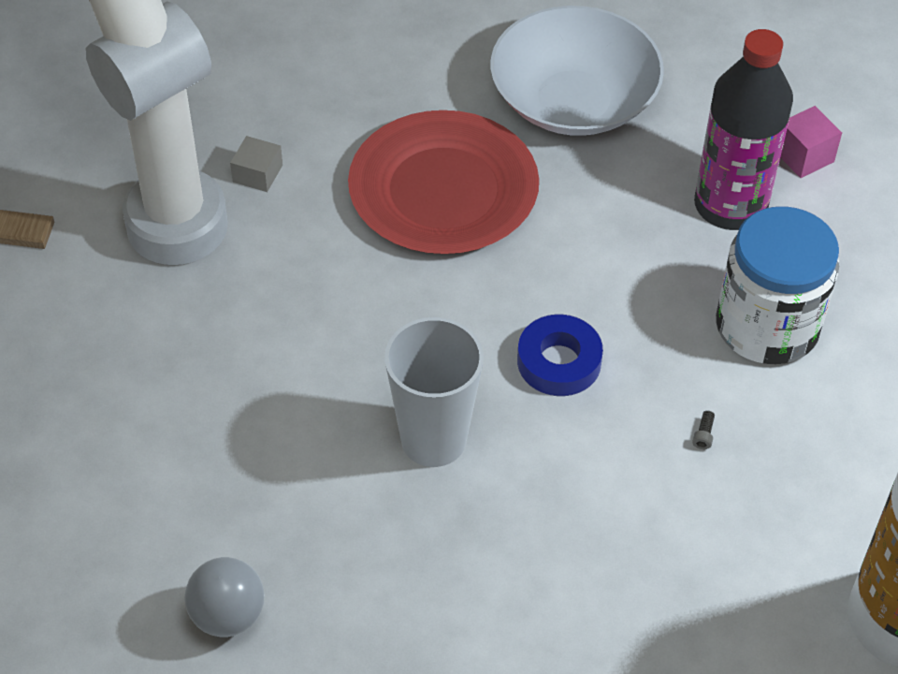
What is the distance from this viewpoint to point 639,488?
1.378 meters

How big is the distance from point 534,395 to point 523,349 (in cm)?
3.8

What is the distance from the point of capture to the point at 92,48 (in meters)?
1.347

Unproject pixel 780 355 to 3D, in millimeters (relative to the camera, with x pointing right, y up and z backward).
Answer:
(265, -15, -1433)

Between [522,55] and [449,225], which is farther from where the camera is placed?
[522,55]

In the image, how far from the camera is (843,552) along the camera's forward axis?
1346 mm

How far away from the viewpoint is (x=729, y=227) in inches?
60.26

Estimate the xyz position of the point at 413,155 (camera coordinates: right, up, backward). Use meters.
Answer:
(-0.031, 0.159, -1.576)

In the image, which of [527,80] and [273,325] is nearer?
[273,325]

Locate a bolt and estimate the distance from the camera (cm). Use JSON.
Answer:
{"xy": [704, 432], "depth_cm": 139.1}

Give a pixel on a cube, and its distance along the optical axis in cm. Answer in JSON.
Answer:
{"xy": [810, 142], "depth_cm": 154.4}

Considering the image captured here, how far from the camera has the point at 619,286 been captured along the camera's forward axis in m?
1.496

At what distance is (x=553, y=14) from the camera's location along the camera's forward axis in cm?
163.4

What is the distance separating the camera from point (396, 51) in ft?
5.443

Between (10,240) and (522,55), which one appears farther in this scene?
(522,55)

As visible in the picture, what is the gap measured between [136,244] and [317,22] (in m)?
0.314

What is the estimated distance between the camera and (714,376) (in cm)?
144.2

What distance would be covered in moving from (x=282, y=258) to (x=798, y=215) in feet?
1.404

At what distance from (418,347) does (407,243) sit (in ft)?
0.569
